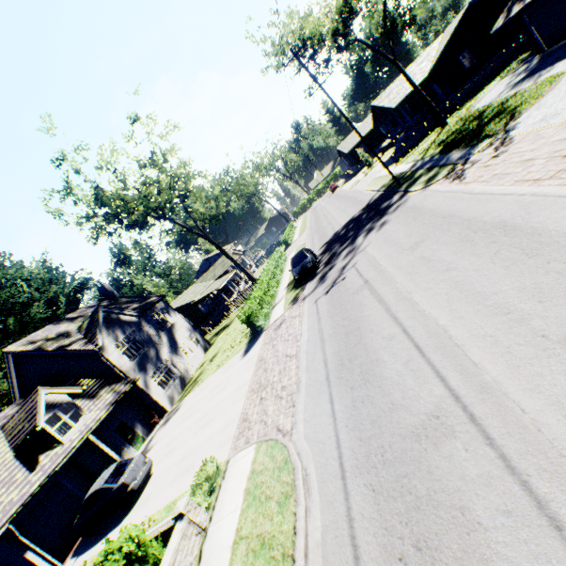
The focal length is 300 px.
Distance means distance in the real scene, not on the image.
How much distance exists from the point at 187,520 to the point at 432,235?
12.2 metres

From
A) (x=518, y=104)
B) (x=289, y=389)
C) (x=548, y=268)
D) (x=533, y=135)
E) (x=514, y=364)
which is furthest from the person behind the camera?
(x=518, y=104)

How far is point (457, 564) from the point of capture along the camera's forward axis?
3.73 meters

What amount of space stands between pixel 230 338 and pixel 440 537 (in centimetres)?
2289

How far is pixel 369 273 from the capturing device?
1373cm

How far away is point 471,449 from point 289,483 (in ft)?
13.3

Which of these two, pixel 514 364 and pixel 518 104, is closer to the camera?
pixel 514 364

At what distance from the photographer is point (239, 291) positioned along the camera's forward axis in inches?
2088

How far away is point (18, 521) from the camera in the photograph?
14092 mm

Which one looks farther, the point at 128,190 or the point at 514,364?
the point at 128,190

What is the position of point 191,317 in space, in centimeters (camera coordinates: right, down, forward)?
(-1354, 509, 4400)

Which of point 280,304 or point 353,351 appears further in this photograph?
point 280,304

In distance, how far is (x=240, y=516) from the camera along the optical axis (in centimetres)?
717

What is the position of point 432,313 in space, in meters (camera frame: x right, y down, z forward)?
(3.94, 0.82, 8.04)

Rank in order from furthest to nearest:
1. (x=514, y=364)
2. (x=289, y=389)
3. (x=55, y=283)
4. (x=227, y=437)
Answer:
(x=55, y=283)
(x=227, y=437)
(x=289, y=389)
(x=514, y=364)

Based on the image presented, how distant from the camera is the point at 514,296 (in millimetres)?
6419

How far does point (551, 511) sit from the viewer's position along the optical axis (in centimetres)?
350

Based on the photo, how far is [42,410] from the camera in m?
15.4

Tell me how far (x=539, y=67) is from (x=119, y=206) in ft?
113

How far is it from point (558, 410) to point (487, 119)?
20559 millimetres

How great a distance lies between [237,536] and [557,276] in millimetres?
8748

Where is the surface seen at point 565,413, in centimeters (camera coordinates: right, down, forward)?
(386, 179, 416)

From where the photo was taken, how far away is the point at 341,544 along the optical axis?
4.98 metres
